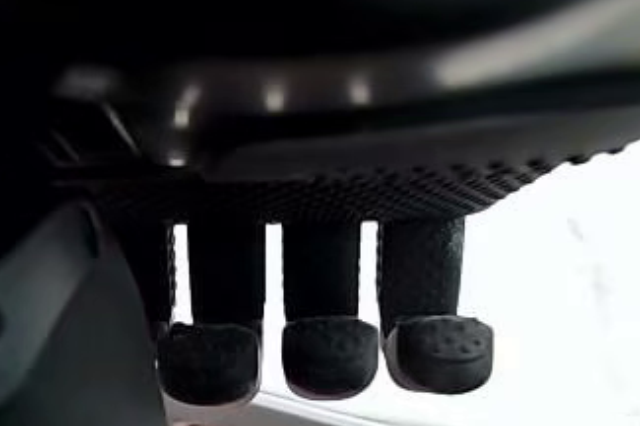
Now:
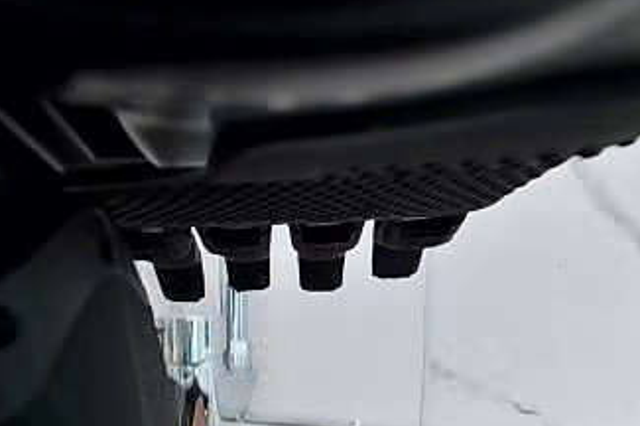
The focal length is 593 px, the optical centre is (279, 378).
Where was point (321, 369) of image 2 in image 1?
hidden
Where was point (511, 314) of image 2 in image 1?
hidden
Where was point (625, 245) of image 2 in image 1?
[555, 228]
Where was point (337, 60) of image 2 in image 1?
on the gripper
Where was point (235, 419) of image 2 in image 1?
hidden
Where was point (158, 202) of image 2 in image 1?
on the gripper
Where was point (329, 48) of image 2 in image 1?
on the gripper
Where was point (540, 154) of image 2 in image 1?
on the gripper
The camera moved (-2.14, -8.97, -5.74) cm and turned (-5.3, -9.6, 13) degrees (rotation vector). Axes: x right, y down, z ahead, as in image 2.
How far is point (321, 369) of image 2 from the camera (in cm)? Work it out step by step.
In image 1: hidden, so can't triangulate
Depth: about 51.3 cm
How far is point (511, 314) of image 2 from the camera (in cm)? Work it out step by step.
In image 1: hidden, so can't triangulate
Depth: about 44.4 cm
